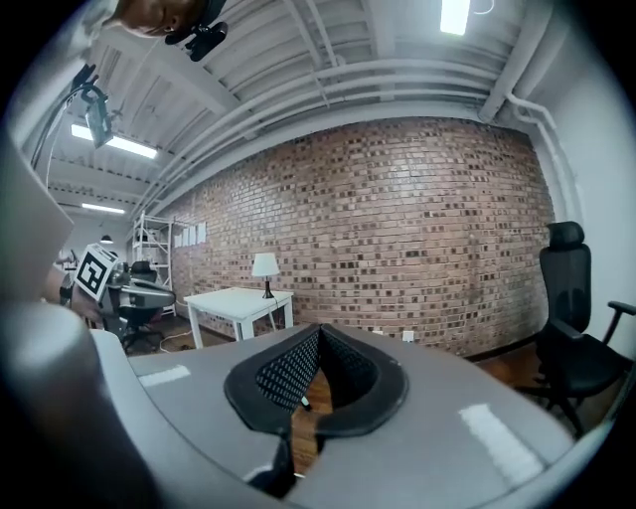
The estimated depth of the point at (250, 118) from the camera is 118cm.
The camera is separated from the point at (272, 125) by 149cm.
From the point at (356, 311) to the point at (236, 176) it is 209cm.
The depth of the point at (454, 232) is 97cm.
